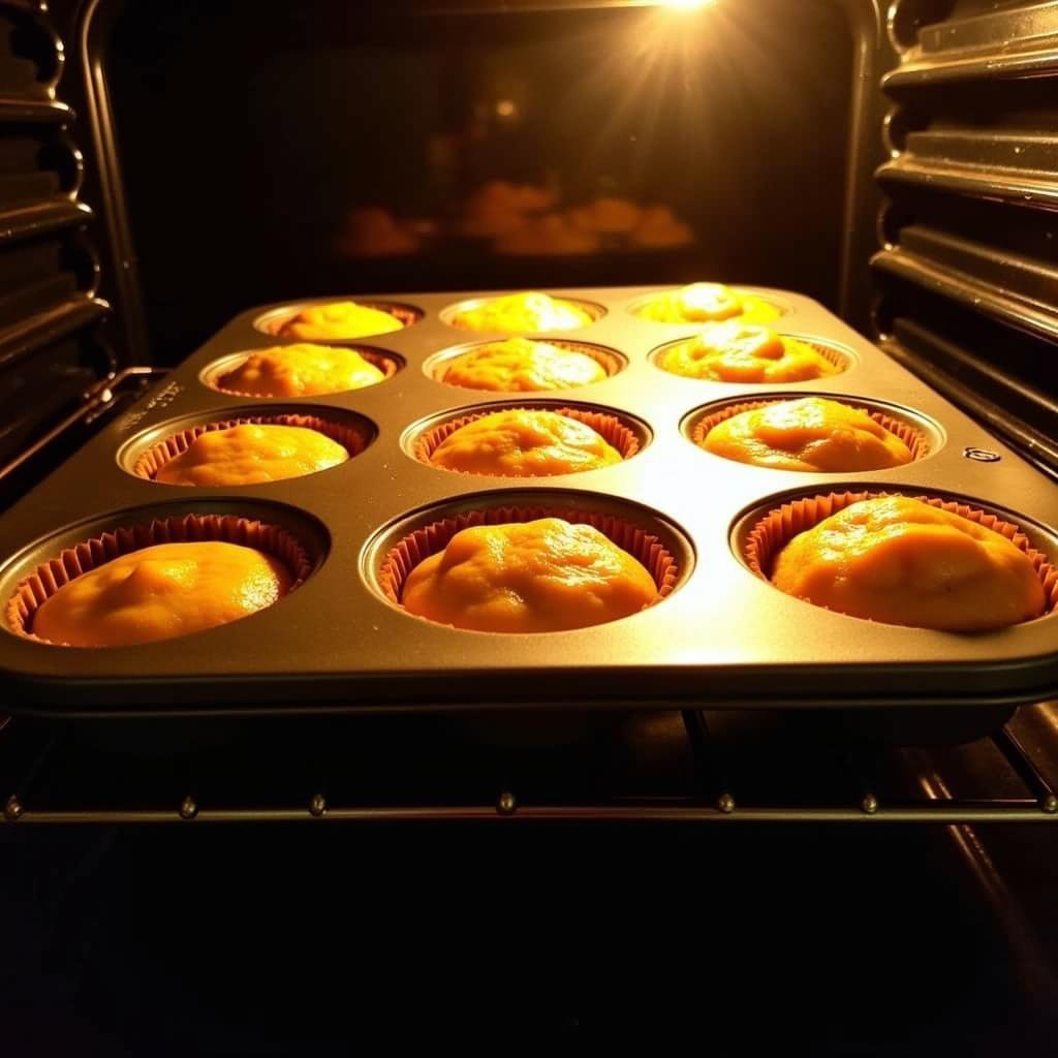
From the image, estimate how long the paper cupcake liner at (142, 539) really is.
Roughly 6.7 centimetres at its longest.
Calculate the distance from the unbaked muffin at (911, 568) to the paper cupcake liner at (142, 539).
~18.0 centimetres
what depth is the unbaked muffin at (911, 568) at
About 33.7 centimetres.
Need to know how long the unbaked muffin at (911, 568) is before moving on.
Around 5.5 centimetres long.
